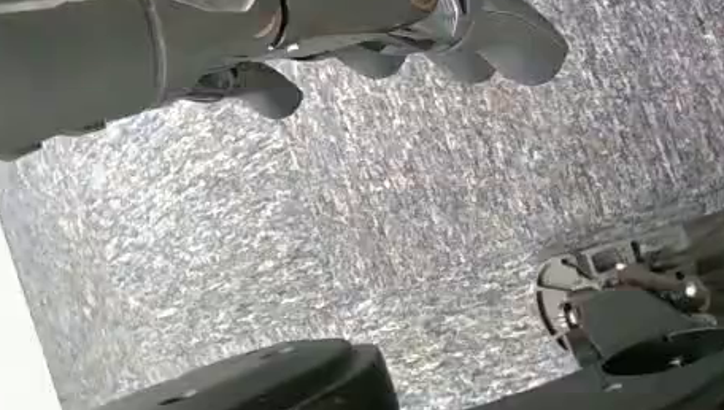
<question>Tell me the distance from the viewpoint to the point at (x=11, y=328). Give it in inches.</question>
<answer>38.1 inches.</answer>
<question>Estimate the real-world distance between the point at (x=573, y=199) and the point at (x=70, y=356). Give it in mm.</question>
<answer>765 millimeters.</answer>
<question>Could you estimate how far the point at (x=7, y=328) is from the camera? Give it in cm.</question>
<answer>96.2 centimeters.</answer>
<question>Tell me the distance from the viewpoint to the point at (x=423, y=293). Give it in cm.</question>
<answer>60.3 centimeters.</answer>
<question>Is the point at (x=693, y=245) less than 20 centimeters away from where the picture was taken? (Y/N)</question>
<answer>N.</answer>
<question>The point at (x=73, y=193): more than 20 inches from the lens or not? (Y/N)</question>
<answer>Y.</answer>
